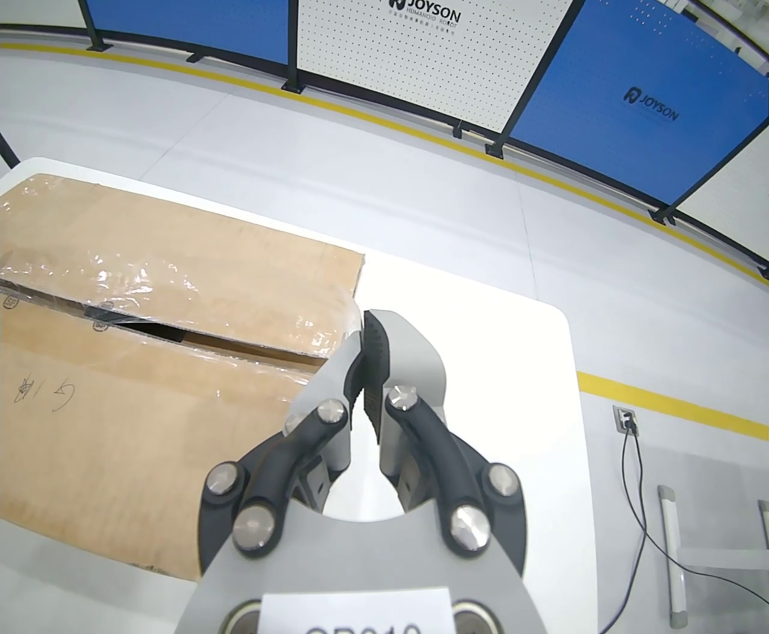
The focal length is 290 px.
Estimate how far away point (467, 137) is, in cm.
204.5
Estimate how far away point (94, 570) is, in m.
0.236
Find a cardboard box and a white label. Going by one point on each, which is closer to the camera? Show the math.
Cardboard box: at (116, 421), depth ~ 15.6 cm
White label: at (401, 610), depth ~ 4.7 cm
Depths: 4.7 < 15.6
Answer: white label
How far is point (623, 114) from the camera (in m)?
1.650
